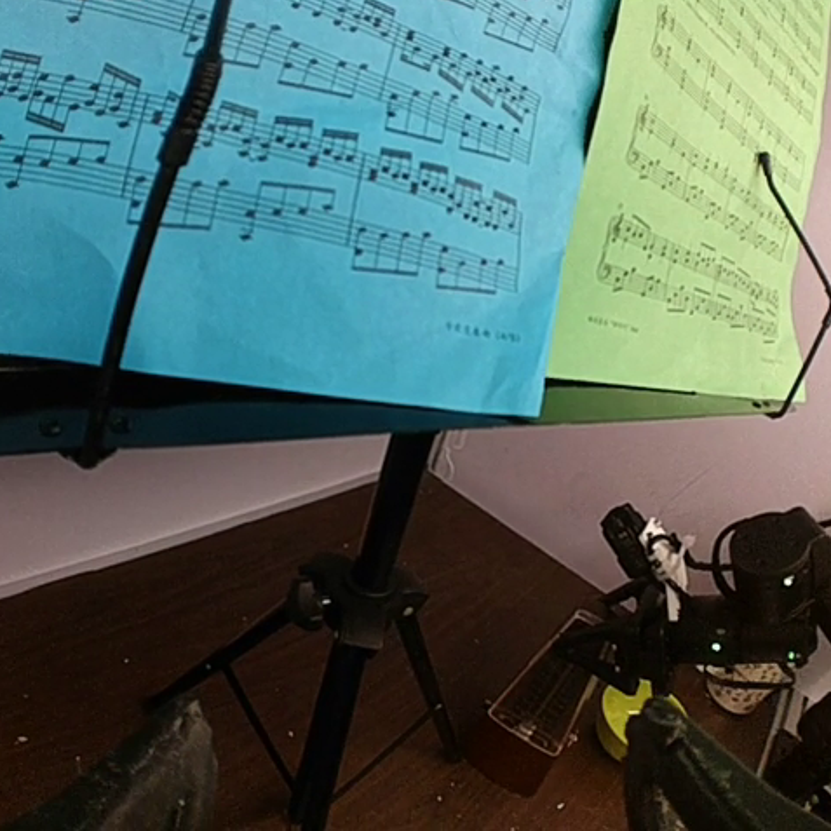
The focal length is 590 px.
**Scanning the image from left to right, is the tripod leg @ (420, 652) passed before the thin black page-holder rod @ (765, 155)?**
yes

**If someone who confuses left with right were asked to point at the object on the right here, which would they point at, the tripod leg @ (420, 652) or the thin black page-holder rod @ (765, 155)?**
the tripod leg

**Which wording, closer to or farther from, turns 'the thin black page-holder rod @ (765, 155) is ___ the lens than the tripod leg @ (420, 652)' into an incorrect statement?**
farther from

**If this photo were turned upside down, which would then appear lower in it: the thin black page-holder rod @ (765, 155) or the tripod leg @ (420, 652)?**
the thin black page-holder rod

